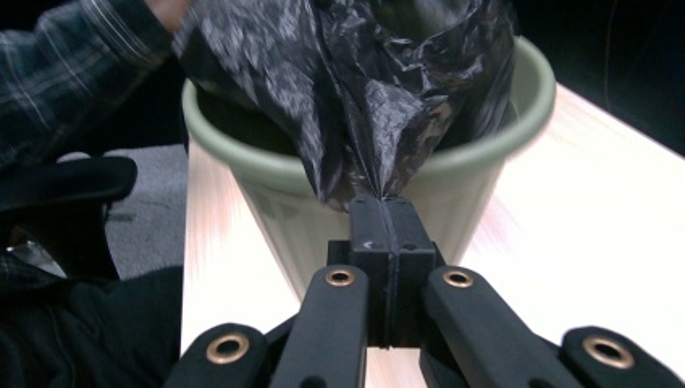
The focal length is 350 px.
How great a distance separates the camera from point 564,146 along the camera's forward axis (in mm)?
460

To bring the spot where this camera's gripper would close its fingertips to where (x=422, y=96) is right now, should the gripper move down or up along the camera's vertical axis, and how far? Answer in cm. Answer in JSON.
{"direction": "up", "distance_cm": 4.3}

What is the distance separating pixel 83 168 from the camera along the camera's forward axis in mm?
464

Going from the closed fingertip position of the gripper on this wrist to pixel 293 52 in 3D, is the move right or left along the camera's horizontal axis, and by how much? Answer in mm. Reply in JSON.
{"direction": "left", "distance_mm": 28}

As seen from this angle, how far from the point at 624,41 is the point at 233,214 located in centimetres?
161.3

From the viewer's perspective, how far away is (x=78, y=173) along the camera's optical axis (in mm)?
457

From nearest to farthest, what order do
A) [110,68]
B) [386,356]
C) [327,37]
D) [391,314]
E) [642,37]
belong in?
[391,314], [327,37], [386,356], [110,68], [642,37]

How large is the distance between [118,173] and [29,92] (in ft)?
0.447

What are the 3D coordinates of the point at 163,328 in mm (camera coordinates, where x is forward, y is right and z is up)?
(400, -203, -154)

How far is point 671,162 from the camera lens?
42.6cm

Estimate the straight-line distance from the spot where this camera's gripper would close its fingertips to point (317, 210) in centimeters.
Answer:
5.8

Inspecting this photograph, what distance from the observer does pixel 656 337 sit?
0.920 ft

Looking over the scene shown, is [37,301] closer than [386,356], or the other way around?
[386,356]

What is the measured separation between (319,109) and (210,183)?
35.7 centimetres

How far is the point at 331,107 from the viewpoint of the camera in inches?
5.04

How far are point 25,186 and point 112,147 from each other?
1.036 metres

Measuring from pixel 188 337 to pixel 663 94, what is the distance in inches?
69.01

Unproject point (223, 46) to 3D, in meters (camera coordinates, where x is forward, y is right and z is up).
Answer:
(0.147, -0.049, 0.063)

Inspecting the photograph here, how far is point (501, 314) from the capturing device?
61 millimetres

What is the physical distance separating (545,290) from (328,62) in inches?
11.68

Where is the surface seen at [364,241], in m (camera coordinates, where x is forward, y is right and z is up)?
(0.081, 0.005, -0.011)

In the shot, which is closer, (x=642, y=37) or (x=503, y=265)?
(x=503, y=265)

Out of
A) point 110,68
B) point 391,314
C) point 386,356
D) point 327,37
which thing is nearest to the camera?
point 391,314

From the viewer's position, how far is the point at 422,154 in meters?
0.117

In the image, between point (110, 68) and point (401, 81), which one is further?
point (110, 68)

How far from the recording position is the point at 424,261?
78 millimetres

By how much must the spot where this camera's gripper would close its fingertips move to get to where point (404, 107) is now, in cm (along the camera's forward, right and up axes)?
(0.4, 1.2, 3.7)
